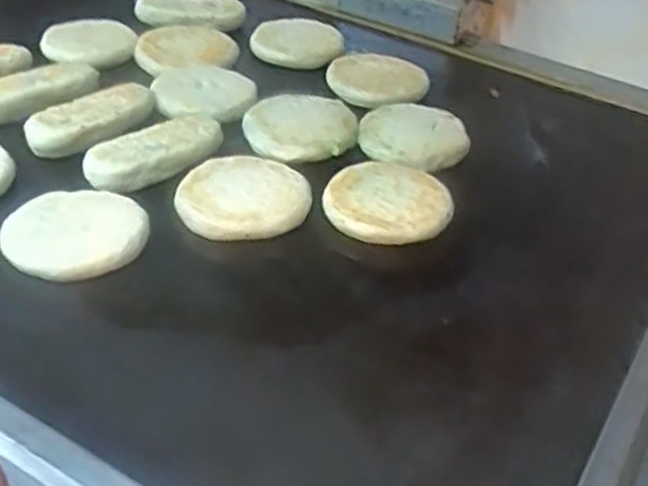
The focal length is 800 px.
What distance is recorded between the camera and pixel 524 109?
39.69 inches

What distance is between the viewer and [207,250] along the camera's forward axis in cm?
74.7

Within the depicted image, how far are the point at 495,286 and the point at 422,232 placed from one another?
90 millimetres

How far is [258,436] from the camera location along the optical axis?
571mm

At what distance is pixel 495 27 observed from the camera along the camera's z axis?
128.4 cm

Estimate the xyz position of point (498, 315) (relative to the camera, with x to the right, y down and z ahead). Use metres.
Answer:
(0.148, 0.061, 0.673)

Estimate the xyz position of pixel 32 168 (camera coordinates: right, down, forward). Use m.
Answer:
(-0.295, -0.076, 0.841)

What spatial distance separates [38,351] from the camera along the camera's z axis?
616mm

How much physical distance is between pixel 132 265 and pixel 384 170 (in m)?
0.263

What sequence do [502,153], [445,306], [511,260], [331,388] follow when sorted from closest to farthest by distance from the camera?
[331,388]
[445,306]
[511,260]
[502,153]

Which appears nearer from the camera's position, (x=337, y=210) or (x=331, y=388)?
(x=331, y=388)

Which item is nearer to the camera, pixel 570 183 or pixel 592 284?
pixel 592 284

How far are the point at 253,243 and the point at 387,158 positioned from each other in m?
0.206

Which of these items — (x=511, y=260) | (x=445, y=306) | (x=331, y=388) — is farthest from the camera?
(x=511, y=260)

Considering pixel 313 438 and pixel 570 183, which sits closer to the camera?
pixel 313 438

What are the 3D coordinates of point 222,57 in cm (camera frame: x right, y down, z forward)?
(-13.0, -24.0, 104.2)

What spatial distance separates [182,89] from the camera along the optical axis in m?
0.959

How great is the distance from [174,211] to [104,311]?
0.469ft

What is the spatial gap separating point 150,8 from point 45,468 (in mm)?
773

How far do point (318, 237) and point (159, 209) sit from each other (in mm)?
153

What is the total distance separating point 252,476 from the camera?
54.4 cm

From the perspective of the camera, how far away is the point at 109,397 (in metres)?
0.585

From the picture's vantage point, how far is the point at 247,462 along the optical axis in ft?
1.811
